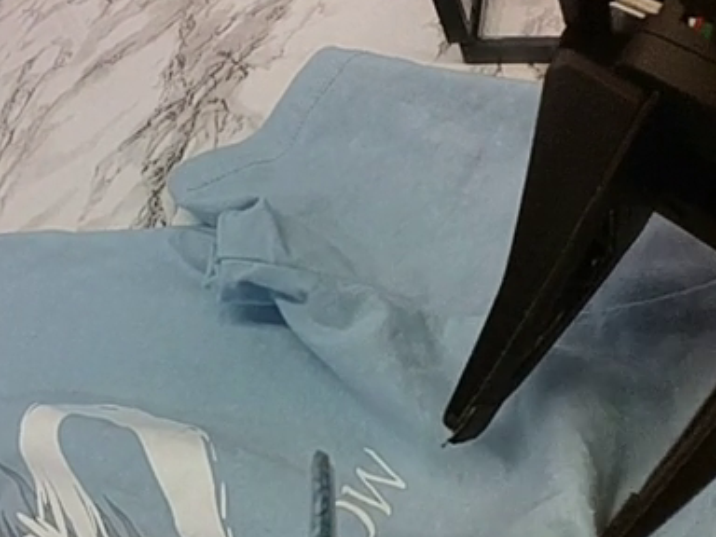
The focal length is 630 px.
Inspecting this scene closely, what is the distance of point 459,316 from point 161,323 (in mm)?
108

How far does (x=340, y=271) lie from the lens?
0.20 metres

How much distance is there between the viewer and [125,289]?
0.776 feet

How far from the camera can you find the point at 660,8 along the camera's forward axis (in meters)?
0.11

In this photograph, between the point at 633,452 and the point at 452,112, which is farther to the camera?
the point at 452,112

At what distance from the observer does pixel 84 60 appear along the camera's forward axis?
1.244 ft

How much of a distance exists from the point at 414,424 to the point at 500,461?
25 millimetres

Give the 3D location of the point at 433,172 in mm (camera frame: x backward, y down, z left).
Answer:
(-223, -34, -27)

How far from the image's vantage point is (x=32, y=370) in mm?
227

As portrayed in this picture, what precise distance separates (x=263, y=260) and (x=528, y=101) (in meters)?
0.12

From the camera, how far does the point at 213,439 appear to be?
18.5 centimetres

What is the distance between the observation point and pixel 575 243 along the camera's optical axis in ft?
0.37

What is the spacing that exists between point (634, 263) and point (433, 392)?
0.07 m

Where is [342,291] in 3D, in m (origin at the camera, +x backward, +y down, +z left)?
(-0.185, 0.007, 0.005)

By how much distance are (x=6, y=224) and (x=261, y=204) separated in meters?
0.18

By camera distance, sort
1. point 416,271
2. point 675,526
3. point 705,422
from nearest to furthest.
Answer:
point 705,422, point 675,526, point 416,271

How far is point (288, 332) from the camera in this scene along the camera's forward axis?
0.20 meters

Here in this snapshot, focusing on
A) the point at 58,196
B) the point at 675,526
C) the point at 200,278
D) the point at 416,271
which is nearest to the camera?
the point at 675,526

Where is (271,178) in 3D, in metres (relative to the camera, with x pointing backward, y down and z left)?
(-0.244, -0.036, 0.034)

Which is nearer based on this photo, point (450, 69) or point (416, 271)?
point (416, 271)

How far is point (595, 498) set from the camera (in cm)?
14.3

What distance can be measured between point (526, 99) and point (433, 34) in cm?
7.4

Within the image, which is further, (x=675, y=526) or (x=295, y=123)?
(x=295, y=123)
